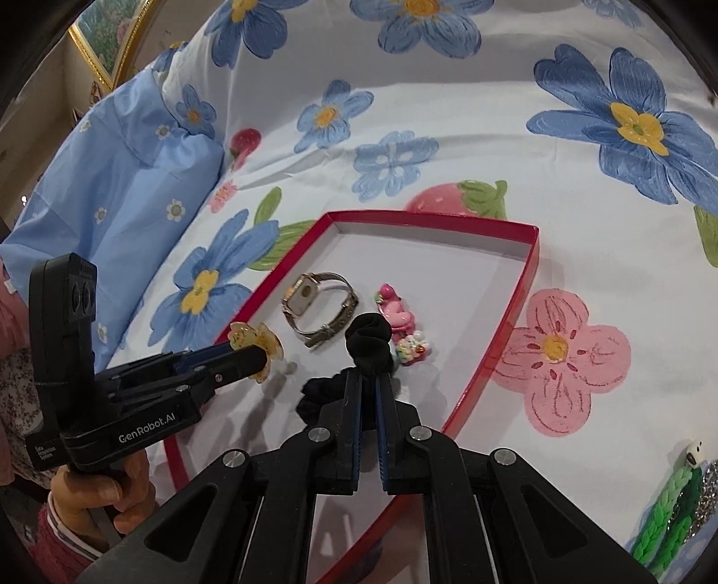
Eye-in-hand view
- Quick check: how far is the black scrunchie at pixel (370,343) from the point at (572,291) (millimetres)?
- 122 mm
- Please identify which of the point at (260,119) and the point at (548,319) is nearest the camera.
- the point at (548,319)
- Distance from the point at (232,170) to the point at (441,148) (millimetres)?
- 461 mm
